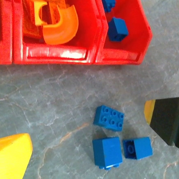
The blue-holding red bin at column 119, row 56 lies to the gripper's right.
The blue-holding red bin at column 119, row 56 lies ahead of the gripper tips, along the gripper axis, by 9 inches.
